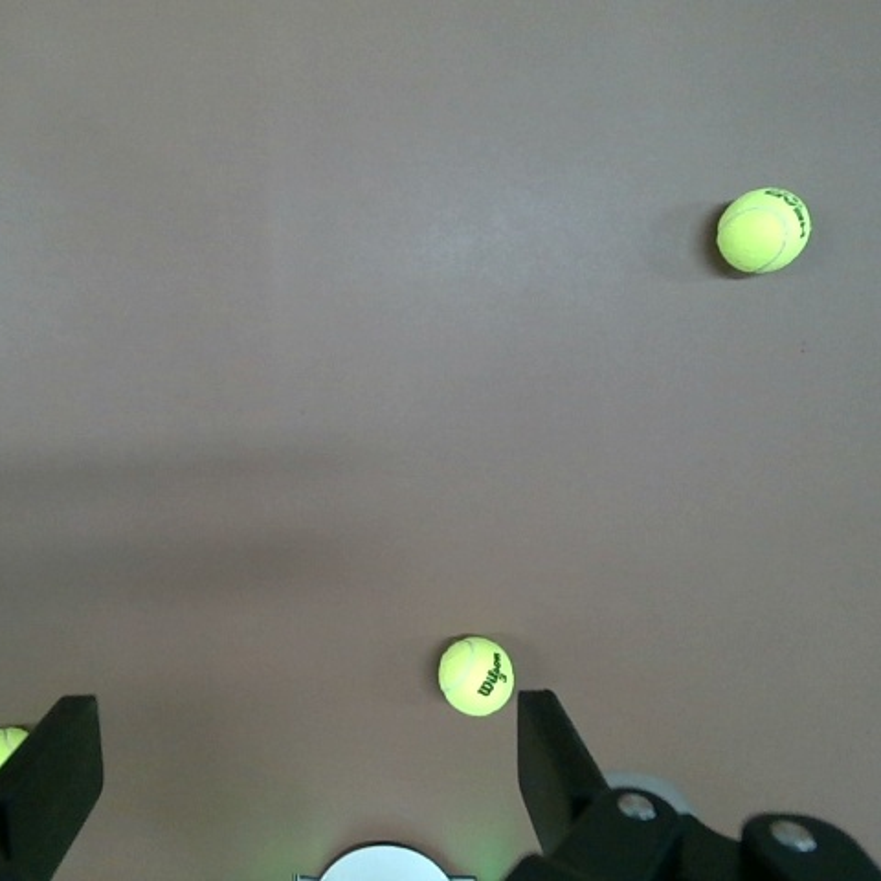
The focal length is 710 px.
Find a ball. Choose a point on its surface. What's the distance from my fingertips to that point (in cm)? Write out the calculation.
Where the fingertips would meet: at (310, 702), depth ≈ 16.4 cm
Ball: at (762, 234), depth ≈ 55.5 cm
Forward = object depth - fingertip depth = 55.5 - 16.4 = 39.1 cm
Right of the fingertips ≈ 33.1 cm
Down from the fingertips ≈ -22.5 cm
Total distance = sqrt(forward^2 + right^2 + down^2) = sqrt(39.1^2 + 33.1^2 + (-22.5)^2) = 56.0 cm
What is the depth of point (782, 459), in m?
0.638
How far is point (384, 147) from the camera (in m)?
0.604
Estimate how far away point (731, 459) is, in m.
0.640
